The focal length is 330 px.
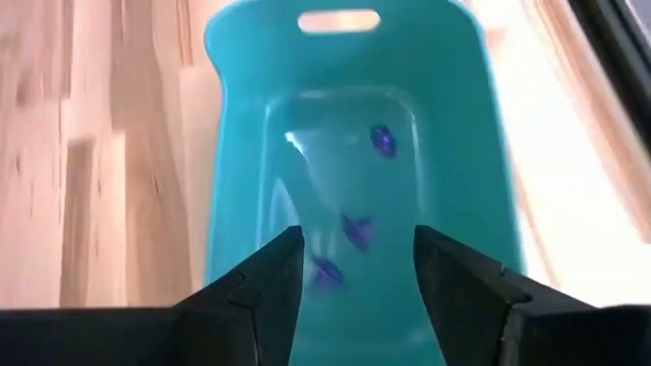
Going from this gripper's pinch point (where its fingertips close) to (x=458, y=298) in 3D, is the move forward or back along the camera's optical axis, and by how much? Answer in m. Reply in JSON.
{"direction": "back", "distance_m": 0.034}

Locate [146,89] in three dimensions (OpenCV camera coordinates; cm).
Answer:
(-14.6, -7.3, 25.7)

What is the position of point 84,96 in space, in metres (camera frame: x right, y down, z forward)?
(-0.196, -0.069, 0.258)

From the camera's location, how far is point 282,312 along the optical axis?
0.248 feet

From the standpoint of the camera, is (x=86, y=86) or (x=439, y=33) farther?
(x=86, y=86)

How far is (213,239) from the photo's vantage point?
0.531ft

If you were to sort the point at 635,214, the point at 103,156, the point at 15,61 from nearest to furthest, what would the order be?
the point at 635,214
the point at 103,156
the point at 15,61

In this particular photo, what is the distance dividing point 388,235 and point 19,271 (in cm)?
24.9

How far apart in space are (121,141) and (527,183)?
0.964 ft

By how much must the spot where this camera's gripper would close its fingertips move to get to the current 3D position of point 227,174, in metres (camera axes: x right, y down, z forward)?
(-0.068, -0.023, 0.073)

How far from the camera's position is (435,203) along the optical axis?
21.4cm

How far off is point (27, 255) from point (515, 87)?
366mm

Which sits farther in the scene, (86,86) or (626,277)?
(86,86)

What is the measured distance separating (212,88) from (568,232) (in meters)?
0.272

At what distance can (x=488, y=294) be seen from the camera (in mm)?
63

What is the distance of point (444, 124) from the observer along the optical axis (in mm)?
217

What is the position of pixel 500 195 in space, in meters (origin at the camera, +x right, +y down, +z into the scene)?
(0.078, 0.006, 0.151)

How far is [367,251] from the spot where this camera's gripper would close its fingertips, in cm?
10.6

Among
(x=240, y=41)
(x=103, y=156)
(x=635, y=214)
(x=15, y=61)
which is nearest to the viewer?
(x=240, y=41)

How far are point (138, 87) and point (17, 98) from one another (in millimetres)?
99

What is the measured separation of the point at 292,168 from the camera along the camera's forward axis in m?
0.229

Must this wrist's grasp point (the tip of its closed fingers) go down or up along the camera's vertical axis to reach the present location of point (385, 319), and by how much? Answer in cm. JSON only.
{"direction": "down", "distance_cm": 6.4}

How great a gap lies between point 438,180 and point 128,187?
8.55 inches

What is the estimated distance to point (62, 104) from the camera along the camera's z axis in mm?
256

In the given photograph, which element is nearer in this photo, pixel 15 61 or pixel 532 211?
pixel 532 211

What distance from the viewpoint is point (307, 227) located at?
8.53 inches

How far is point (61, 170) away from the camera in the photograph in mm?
240
